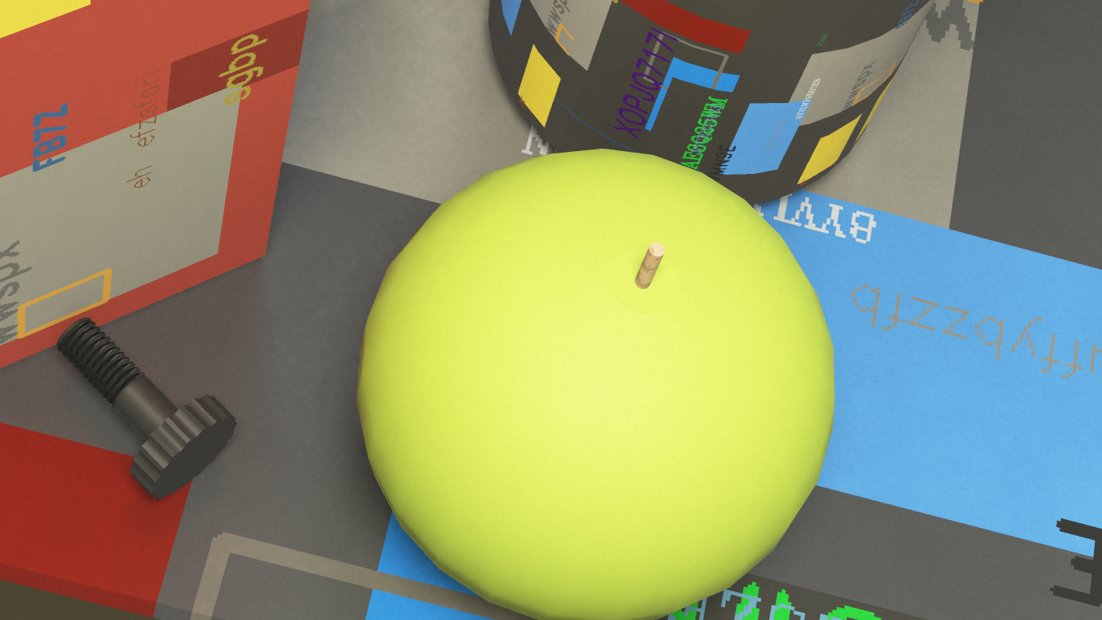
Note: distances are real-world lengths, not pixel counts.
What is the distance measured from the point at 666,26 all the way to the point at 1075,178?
0.371 ft

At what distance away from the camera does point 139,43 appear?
0.39 meters

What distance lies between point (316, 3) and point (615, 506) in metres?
0.15

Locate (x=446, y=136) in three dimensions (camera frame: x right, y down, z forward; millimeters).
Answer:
(-20, -33, 493)

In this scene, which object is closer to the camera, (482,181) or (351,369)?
(482,181)

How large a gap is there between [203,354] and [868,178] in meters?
0.14

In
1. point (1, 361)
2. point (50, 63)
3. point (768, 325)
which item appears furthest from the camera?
point (1, 361)

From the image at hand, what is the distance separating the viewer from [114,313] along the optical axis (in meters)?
0.46

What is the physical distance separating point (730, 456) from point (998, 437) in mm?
100

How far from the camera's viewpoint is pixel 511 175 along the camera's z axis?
420mm

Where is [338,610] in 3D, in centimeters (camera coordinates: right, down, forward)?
(-3.6, 5.1, 44.4)

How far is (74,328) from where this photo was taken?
0.45 metres

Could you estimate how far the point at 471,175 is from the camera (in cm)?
49.0

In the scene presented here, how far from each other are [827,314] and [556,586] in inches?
4.15

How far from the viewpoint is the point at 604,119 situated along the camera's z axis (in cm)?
47.3

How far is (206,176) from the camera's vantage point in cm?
43.4

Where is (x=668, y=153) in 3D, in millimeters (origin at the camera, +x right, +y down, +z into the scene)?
(21, -28, 474)

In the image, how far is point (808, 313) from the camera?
1.367ft

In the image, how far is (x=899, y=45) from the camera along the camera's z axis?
46.3cm

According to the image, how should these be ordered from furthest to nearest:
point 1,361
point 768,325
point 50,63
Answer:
1. point 1,361
2. point 768,325
3. point 50,63

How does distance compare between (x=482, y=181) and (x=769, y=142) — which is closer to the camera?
(x=482, y=181)

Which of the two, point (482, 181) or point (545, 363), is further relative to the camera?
point (482, 181)
